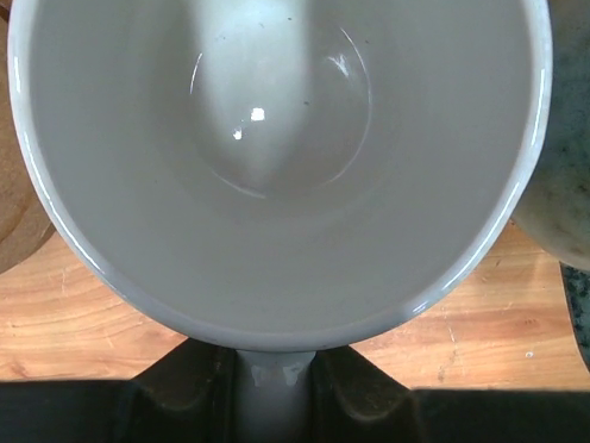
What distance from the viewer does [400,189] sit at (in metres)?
0.101

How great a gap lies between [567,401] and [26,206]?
173 mm

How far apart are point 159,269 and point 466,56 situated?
68 millimetres

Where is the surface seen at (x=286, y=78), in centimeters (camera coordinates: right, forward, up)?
(-0.3, 13.3, 4.0)

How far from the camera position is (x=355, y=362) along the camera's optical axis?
91mm

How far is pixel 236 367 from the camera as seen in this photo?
9.6 cm

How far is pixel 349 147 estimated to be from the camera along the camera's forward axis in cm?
13.2

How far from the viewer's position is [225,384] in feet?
0.296

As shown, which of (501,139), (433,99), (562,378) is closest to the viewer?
(501,139)

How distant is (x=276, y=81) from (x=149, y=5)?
0.043 m

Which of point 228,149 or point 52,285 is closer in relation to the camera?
point 228,149

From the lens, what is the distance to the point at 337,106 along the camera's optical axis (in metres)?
0.133

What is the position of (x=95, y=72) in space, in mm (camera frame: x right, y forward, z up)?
(-38, 88, 28)

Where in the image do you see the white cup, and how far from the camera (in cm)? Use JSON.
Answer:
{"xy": [281, 139], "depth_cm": 13.5}

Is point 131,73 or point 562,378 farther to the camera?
point 562,378

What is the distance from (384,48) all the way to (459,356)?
13.9 centimetres

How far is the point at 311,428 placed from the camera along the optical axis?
10.1 cm

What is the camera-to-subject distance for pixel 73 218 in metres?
0.072
